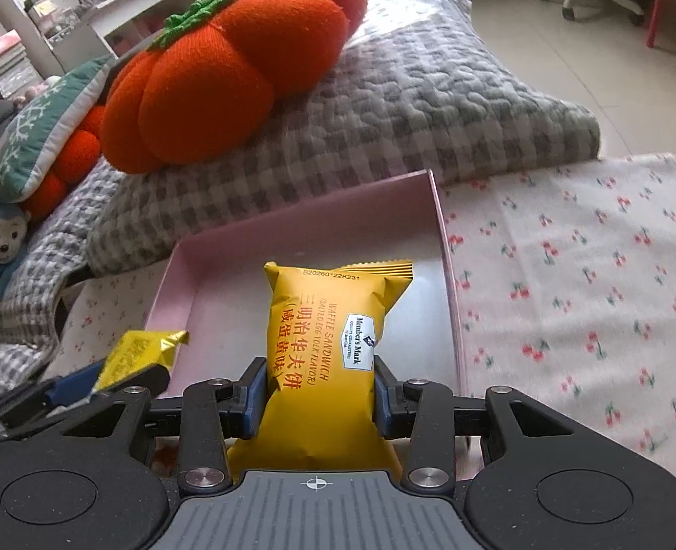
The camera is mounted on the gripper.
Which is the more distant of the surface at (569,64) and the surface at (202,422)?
surface at (569,64)
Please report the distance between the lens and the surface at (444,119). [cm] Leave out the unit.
30.7
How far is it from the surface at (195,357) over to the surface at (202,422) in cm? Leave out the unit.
26.8
